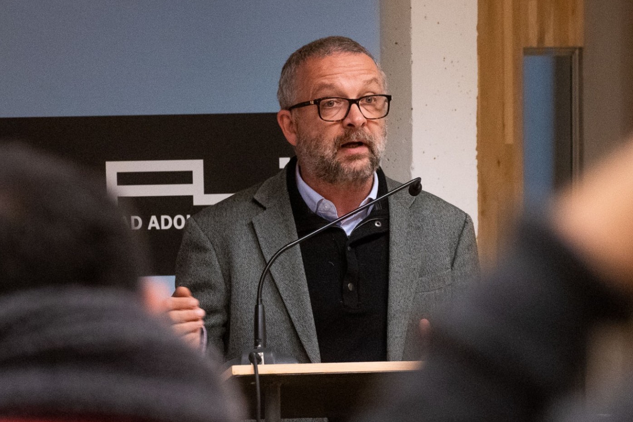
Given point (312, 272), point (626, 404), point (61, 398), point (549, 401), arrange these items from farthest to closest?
point (312, 272)
point (61, 398)
point (549, 401)
point (626, 404)

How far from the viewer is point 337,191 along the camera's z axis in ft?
22.4

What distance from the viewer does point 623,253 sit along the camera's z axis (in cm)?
83

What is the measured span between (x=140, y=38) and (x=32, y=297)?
24.3 feet

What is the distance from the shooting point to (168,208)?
8.57 m

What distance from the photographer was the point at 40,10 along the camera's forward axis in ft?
29.0

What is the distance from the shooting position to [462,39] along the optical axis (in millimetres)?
8936

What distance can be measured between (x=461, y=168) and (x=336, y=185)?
222 cm

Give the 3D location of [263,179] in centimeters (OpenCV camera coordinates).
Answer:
(-22, -13, 856)

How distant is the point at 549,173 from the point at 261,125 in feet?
5.01

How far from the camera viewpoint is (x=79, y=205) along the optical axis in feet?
5.36

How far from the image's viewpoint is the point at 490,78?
9.06 m

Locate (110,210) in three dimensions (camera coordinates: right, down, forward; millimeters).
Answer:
(-168, -1, 1674)

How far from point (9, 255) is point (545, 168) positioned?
25.9 ft

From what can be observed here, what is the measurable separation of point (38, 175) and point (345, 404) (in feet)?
11.3

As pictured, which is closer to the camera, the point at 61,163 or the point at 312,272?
the point at 61,163

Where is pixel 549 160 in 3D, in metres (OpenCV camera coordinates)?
(1.07, -0.23, 9.38)

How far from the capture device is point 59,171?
1.68 meters

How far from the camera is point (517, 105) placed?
30.2 feet

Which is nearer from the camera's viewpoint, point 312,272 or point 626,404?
point 626,404

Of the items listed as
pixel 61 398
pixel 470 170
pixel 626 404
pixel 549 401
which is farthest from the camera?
pixel 470 170

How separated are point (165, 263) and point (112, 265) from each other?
22.9ft

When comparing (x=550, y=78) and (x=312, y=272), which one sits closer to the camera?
(x=312, y=272)
